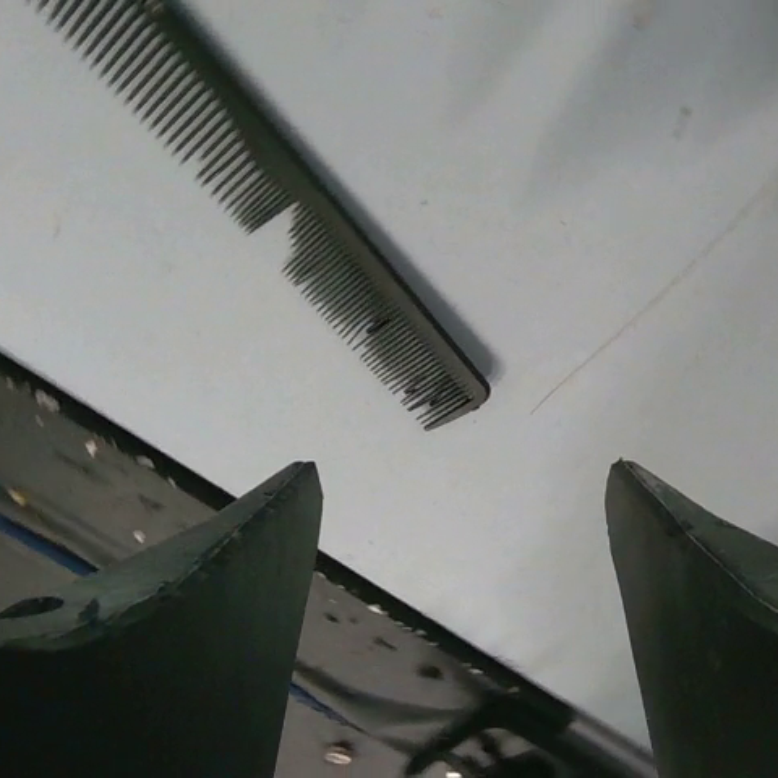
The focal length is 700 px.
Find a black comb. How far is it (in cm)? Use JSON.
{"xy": [136, 39], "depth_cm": 17.8}
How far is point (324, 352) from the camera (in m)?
0.217
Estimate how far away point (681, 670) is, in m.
0.096
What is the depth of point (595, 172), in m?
0.187
